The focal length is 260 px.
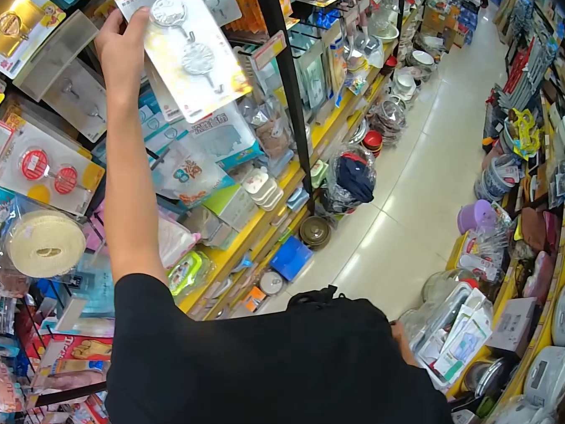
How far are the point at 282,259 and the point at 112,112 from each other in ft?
3.96

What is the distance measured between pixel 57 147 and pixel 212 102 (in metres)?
0.25

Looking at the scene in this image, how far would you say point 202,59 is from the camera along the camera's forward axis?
26.6 centimetres

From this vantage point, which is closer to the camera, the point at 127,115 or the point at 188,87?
the point at 127,115

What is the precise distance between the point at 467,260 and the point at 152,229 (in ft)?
5.14

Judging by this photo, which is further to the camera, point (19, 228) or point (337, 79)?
point (337, 79)

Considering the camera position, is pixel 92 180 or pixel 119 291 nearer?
pixel 119 291

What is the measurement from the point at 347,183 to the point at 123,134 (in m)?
1.04

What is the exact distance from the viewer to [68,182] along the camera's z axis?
30.2cm

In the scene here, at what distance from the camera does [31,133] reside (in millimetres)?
214

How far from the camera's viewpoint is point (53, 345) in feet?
0.99

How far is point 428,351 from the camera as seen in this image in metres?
0.76

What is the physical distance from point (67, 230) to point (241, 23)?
0.57 meters

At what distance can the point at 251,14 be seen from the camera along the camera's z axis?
0.46 m

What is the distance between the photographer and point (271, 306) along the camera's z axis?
4.732 ft

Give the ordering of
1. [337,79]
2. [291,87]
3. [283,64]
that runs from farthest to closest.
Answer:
[337,79]
[291,87]
[283,64]

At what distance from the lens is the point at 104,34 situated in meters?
0.18

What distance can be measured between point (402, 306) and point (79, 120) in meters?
1.71

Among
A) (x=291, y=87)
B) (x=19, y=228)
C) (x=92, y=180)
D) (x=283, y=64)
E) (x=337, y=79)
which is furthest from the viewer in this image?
(x=337, y=79)

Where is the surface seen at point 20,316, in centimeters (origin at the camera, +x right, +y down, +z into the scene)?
(-62.7, 25.6, 33.3)

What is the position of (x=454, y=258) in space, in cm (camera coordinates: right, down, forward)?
(108.5, 25.7, 131.3)

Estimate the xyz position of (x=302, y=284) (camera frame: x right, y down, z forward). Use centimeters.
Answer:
(13.7, 45.8, 160.2)

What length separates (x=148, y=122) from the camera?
454 mm
